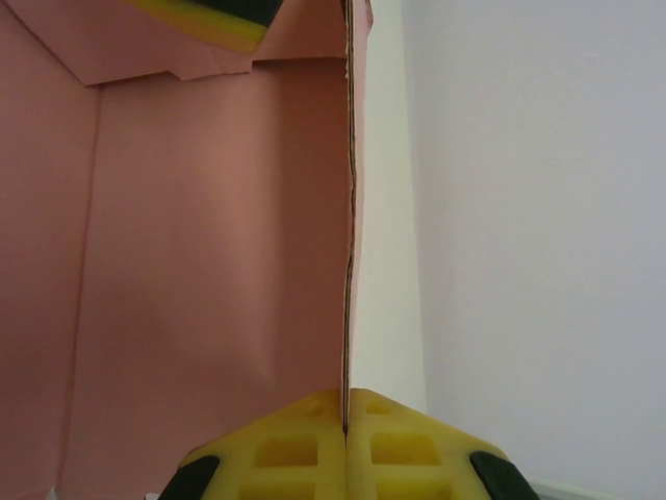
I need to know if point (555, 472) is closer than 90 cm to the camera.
Yes

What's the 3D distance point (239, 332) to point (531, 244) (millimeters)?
The distance from point (239, 332) to point (531, 244) is 411 mm.

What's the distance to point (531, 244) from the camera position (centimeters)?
In this image, the depth of point (531, 244) is roughly 46.8 cm.

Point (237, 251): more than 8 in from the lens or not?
No

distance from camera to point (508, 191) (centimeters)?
The camera sees point (508, 191) at a depth of 46.5 cm.

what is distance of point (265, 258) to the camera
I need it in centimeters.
Along the camera's viewing axis, point (265, 258) is 15.8 cm out.

